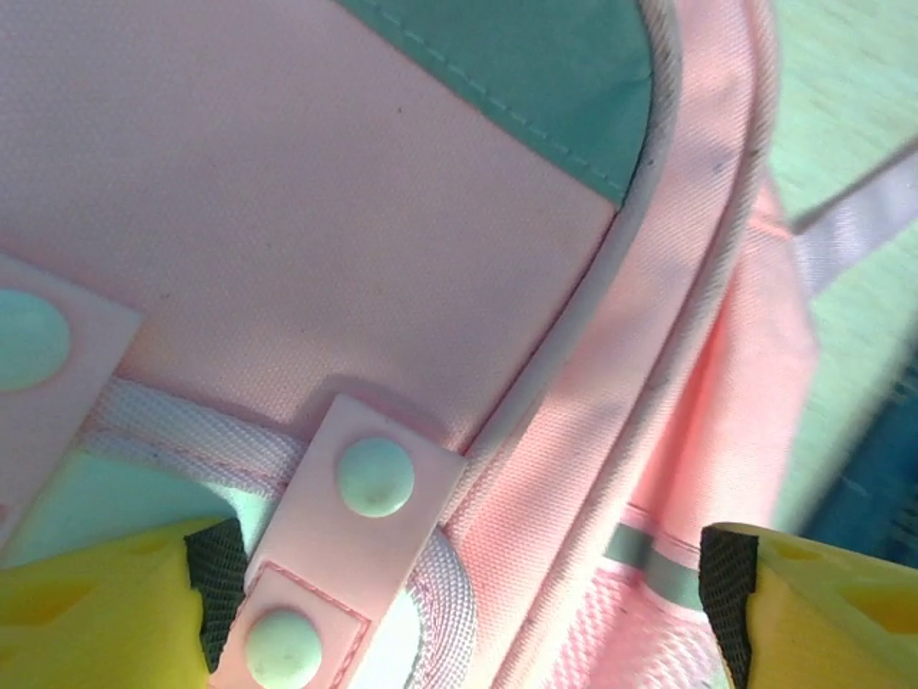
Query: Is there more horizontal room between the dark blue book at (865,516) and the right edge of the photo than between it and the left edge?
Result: No
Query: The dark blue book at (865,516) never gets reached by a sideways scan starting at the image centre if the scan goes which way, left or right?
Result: Left
